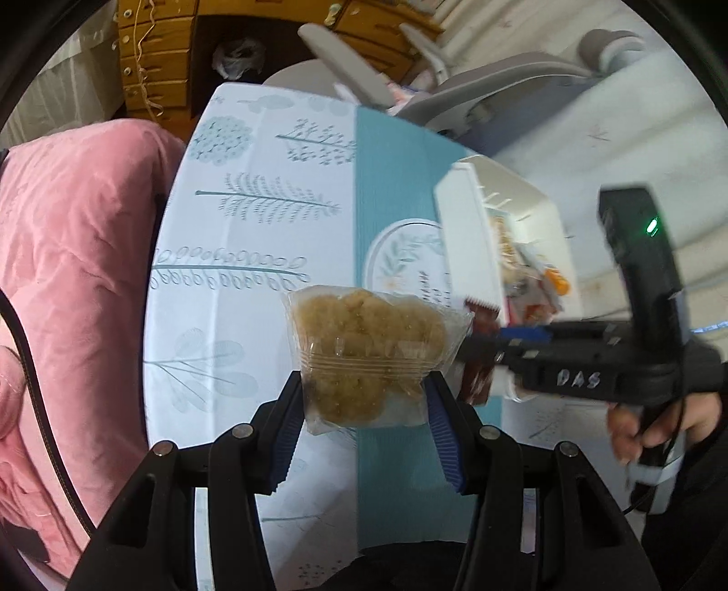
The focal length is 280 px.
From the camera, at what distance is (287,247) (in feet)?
0.895

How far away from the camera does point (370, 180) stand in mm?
336

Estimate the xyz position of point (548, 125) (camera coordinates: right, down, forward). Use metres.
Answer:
(0.386, -0.382, 0.392)

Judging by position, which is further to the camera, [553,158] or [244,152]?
[553,158]

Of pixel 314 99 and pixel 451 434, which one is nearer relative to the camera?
pixel 451 434

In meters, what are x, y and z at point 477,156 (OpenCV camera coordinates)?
(0.155, -0.208, 0.317)

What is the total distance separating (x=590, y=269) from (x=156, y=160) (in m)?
0.859

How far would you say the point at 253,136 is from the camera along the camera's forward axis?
27.8 centimetres

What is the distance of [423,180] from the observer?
1.241ft

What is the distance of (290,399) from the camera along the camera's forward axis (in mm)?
94

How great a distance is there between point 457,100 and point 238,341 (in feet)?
1.725

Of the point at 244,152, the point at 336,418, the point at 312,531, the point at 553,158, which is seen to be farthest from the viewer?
the point at 553,158

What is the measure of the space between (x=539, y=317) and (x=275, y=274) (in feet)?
0.973

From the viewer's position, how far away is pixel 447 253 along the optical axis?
353 mm

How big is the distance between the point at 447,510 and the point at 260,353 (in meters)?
0.308

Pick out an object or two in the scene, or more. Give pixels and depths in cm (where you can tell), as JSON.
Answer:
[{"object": "pink quilt", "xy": [77, 254]}, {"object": "white bin", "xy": [460, 227], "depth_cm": 32.6}, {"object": "dark red wrapper", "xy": [478, 382], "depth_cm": 15.1}, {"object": "tablecloth", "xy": [255, 282], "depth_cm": 25.3}]

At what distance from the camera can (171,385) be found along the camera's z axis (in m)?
0.201

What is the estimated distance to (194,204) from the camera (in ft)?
0.781
